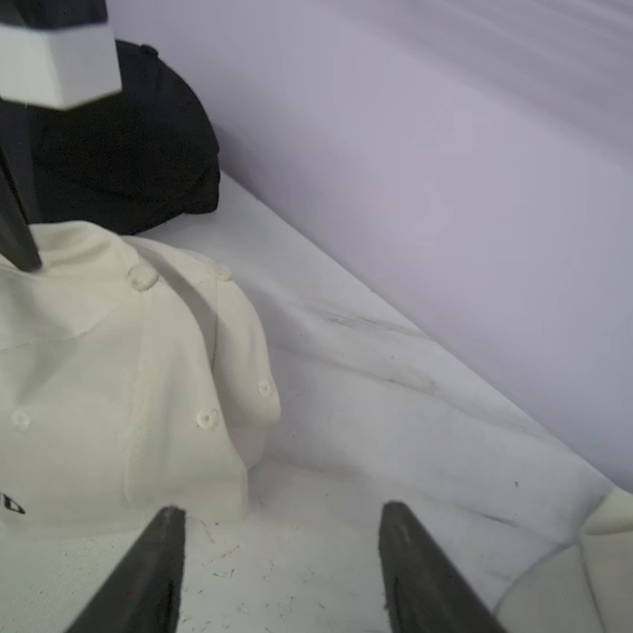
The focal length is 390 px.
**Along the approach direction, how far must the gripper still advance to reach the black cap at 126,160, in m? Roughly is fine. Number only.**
0.30

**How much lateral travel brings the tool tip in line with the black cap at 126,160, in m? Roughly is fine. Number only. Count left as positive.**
+0.14

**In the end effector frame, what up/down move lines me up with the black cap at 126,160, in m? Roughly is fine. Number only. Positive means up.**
+0.04

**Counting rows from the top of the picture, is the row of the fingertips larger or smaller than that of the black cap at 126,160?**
larger

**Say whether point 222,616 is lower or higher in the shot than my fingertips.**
lower

